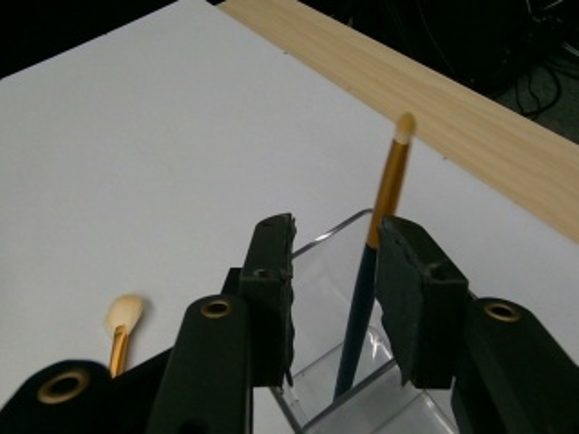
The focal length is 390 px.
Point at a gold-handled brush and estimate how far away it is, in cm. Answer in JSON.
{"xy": [125, 311], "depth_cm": 22.5}
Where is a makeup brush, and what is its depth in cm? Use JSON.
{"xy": [362, 304], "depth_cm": 13.8}
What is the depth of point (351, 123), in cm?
31.3
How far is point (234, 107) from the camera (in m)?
0.34
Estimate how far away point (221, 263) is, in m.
0.25
